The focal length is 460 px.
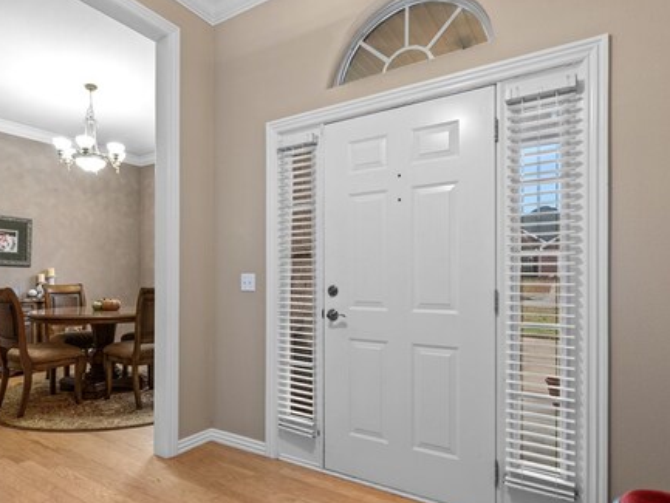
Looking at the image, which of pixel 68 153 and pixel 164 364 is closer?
pixel 164 364

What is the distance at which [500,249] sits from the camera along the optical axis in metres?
2.22

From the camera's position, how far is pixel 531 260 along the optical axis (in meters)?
2.16

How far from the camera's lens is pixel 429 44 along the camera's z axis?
257cm

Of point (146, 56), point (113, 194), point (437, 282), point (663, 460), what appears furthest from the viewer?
point (113, 194)

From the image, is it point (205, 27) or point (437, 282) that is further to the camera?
point (205, 27)

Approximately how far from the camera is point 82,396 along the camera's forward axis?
150 inches

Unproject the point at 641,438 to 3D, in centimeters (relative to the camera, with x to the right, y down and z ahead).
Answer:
(118, 74, 192)

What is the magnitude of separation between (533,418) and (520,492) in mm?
339

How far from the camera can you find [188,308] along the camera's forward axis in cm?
286

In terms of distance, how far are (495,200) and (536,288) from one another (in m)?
0.43

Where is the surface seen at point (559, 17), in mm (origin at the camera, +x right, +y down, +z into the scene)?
(941, -995, 2162)

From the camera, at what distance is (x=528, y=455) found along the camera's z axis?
210 centimetres

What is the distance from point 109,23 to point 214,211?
167 cm

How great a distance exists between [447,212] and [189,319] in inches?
67.1

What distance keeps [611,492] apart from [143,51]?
4.20 m

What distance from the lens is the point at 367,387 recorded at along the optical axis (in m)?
2.52

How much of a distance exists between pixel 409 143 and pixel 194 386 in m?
1.99

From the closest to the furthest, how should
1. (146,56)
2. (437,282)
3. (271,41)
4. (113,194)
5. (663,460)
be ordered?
(663,460), (437,282), (271,41), (146,56), (113,194)

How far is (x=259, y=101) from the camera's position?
296cm

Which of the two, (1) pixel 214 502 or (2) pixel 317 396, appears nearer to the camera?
(1) pixel 214 502

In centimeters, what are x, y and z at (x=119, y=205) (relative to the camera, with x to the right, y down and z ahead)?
(-317, -68, 641)

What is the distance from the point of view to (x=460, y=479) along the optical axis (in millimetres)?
2252
